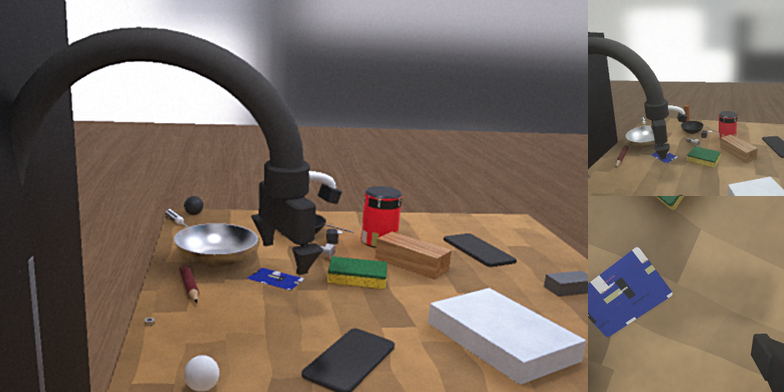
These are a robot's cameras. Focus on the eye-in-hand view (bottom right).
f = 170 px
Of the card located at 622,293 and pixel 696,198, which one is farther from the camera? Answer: the card located at 622,293
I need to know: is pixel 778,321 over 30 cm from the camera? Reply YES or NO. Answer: NO
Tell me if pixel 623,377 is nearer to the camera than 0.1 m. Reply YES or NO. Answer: NO
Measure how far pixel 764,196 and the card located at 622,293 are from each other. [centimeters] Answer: 14.7 cm
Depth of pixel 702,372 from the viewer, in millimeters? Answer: 192 mm
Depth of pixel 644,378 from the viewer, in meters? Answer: 0.196 m
